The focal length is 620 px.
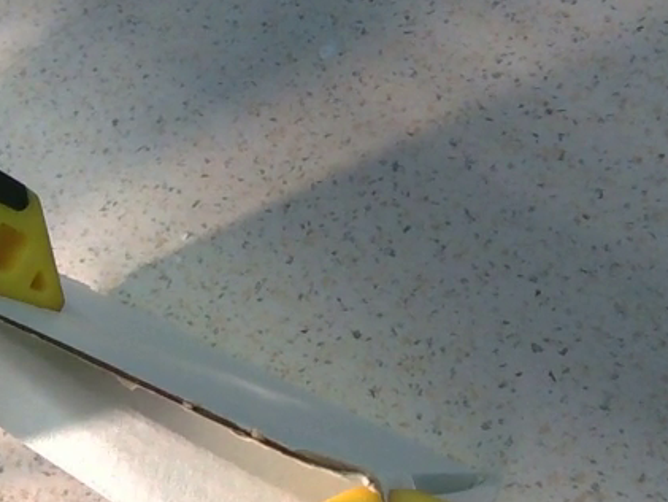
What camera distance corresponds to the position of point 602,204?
9.22 inches

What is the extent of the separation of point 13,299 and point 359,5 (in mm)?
217

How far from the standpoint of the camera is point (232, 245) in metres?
0.286

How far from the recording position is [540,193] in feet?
0.801

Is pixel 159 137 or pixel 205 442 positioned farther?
pixel 159 137

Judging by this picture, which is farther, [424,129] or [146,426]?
[424,129]

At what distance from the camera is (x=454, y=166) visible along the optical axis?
260 mm

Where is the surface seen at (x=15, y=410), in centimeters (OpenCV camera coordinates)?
(-6.6, 3.3, 13.1)

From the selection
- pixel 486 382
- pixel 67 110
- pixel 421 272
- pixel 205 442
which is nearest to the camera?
pixel 205 442

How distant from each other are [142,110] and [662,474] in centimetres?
28.7

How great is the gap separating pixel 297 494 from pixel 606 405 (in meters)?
0.156

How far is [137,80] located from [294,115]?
9.7 centimetres

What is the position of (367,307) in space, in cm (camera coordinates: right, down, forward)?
(1.4, 2.3, 25.4)

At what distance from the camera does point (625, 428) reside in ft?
0.678

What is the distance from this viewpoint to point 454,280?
0.804 feet

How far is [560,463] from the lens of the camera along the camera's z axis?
0.691 feet

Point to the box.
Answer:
(157, 429)

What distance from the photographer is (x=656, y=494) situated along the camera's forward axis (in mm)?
197
